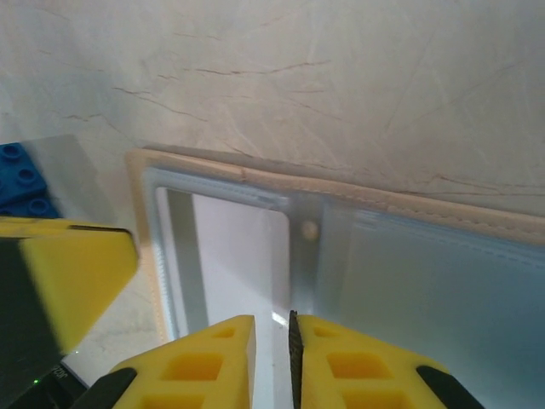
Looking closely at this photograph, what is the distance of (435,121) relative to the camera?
7.2 cm

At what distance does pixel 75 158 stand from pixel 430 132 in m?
0.158

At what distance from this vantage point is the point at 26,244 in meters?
0.090

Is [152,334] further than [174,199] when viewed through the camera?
Yes

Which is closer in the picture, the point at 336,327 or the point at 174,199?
the point at 336,327

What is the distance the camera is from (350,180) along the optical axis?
3.45 inches

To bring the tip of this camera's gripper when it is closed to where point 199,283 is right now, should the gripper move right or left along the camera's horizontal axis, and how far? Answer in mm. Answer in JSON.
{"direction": "left", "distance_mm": 30}

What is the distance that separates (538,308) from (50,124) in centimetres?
20.1

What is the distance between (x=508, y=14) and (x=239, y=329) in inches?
3.28

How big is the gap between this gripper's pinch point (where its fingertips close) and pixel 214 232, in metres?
0.045

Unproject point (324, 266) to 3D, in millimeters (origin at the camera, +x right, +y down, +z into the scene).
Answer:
(17, 18, 101)

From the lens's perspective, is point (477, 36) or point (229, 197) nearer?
point (477, 36)

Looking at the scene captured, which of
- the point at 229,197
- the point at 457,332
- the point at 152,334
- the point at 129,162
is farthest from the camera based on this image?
the point at 152,334

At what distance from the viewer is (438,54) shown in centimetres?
6.8

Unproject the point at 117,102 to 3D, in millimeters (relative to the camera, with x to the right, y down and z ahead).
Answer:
(-59, -40, 130)

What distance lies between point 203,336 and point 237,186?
0.163 feet

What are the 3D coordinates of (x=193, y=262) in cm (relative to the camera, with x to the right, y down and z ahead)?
(-3.1, 2.3, 13.7)

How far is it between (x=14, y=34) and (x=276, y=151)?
0.486 feet

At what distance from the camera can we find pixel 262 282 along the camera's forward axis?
0.386 feet

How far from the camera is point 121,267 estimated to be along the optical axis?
0.387 ft

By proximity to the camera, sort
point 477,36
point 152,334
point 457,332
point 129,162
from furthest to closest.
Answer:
point 152,334 → point 129,162 → point 457,332 → point 477,36

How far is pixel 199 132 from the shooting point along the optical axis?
111mm

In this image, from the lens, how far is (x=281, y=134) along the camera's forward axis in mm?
94

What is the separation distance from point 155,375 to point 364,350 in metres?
0.041

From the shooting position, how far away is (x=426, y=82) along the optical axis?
71 millimetres

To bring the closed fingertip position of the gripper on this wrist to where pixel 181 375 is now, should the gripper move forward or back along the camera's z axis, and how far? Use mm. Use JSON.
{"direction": "back", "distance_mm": 24}

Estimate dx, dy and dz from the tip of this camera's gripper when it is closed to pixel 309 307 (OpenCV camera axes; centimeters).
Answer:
(1.2, -0.2, 1.7)
